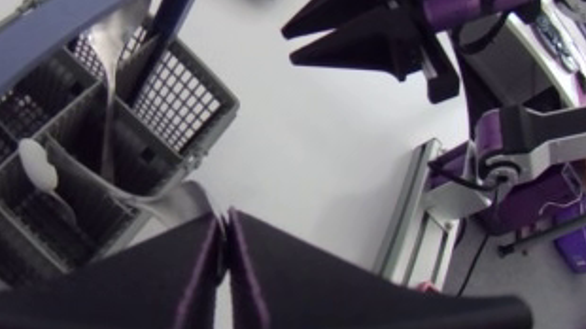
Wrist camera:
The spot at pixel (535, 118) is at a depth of 42.9 centimetres.
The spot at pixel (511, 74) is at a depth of 226.8 centimetres.
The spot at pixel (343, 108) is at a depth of 53.1 centimetres.
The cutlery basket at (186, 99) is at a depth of 30.7 centimetres.
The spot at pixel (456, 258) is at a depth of 173.9 centimetres.
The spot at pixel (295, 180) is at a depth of 44.6 centimetres.
